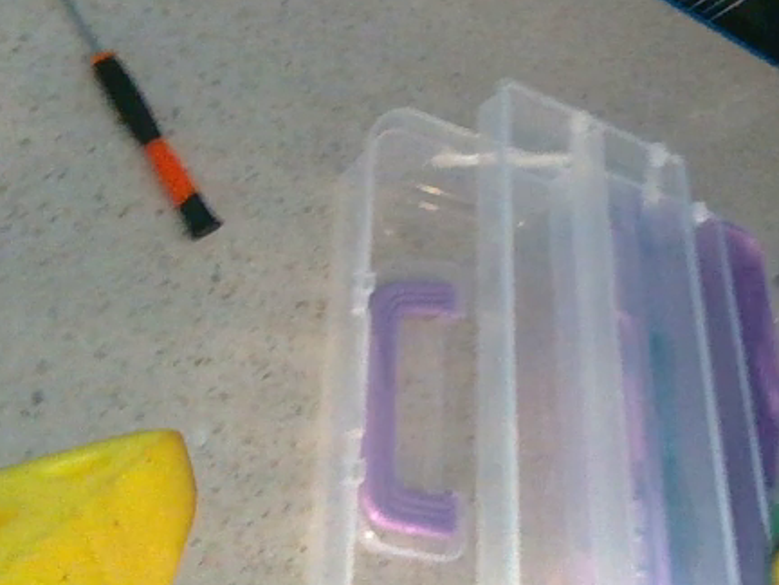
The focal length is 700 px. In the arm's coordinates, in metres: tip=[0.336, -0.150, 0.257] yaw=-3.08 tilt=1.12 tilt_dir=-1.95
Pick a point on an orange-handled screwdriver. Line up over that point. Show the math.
Orange-handled screwdriver: pixel (154, 150)
Where the gripper would land: (73, 531)
Offset right in the image: about -0.009 m (measured in the arm's xy plane; from this camera angle, the point appears right of the landing spot)
Offset up in the image: about 0.157 m
Image right, in the arm's axes = (cos(yaw), sin(yaw)) = (cos(-3.08), sin(-3.08)) = (-0.998, -0.062)
Image up, in the arm's axes = (-sin(yaw), cos(yaw)) = (0.062, -0.998)
Move = offset right * image right + offset up * image up = -0.009 * (-0.998, -0.062) + 0.157 * (0.062, -0.998) = (0.019, -0.156) m
New position = tip + move = (0.336, -0.150) + (0.019, -0.156) = (0.355, -0.306) m
Distance to move = sqrt(0.019^2 + (-0.156)^2) = 0.157 m
Lined up before moving (within 0.02 m)? 0.157 >= 0.02, so no
